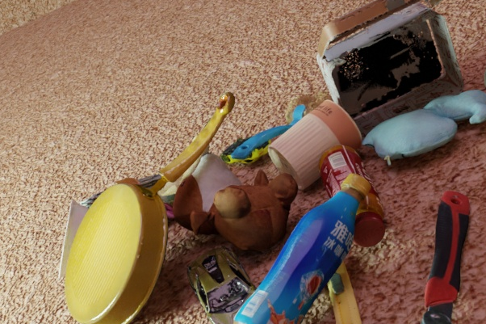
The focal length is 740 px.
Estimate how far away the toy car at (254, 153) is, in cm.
116.7
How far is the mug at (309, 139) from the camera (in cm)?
104.3
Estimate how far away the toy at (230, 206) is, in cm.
98.9
